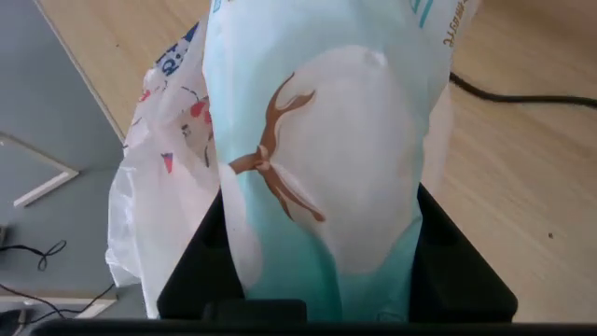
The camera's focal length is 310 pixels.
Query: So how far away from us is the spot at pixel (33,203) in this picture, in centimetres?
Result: 121.0
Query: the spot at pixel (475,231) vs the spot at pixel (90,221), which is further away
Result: spot at pixel (90,221)
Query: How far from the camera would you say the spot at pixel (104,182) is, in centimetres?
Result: 121.8
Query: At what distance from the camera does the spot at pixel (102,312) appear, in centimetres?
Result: 101.4
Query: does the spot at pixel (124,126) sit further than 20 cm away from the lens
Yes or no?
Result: Yes
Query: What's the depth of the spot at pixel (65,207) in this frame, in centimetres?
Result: 118.8
